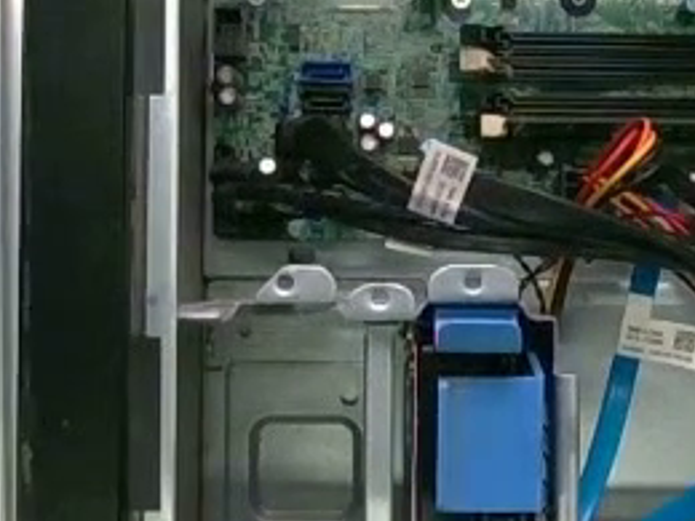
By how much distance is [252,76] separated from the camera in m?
0.35

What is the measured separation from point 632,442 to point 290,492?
4.63 inches

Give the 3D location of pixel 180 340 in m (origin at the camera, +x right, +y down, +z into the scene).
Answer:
(-0.031, 0.015, 0.203)

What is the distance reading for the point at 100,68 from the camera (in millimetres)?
193

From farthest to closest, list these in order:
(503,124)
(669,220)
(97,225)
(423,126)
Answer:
(423,126) > (503,124) > (669,220) > (97,225)

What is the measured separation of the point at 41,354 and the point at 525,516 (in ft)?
0.32

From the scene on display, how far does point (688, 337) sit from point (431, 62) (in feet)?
0.40

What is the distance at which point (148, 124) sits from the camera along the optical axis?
198mm

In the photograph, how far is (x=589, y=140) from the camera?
1.109 feet

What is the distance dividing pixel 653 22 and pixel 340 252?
12.8 centimetres

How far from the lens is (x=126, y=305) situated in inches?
7.60

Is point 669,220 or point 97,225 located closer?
point 97,225

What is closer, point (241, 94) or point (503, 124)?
point (503, 124)

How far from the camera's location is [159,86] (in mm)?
198

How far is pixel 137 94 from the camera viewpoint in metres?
0.20

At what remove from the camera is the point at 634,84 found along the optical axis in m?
0.34

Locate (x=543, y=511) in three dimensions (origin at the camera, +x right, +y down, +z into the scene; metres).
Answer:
(0.040, 0.050, 0.211)

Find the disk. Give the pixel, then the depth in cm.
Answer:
(482, 436), 20.5 cm
